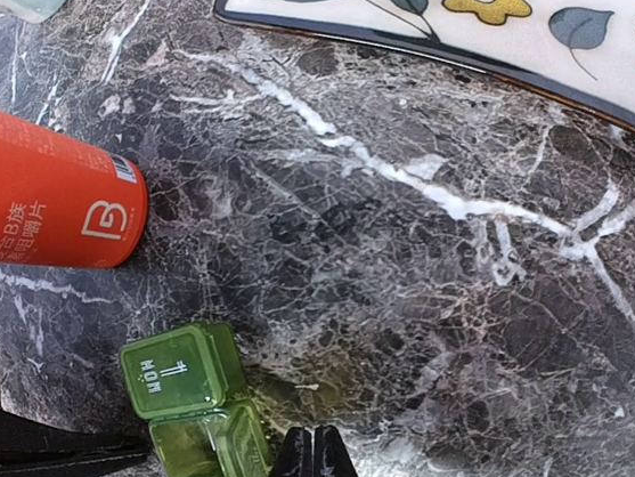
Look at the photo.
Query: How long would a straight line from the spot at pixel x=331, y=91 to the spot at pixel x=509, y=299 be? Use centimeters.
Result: The distance is about 9.5 cm.
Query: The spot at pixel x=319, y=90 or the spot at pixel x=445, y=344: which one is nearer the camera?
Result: It looks like the spot at pixel x=445, y=344 is nearer.
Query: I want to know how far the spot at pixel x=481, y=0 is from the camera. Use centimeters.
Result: About 11.3 cm from the camera.
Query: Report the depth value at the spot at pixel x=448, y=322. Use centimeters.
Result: About 11.8 cm from the camera.
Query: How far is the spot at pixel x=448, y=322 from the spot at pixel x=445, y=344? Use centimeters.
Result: roughly 0.7 cm
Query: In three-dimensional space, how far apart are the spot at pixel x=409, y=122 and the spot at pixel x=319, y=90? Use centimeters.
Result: About 3.6 cm apart.
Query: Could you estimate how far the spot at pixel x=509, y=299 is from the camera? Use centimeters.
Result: About 11.3 cm.
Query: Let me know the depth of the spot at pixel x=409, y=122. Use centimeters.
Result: Maybe 12.8 cm.
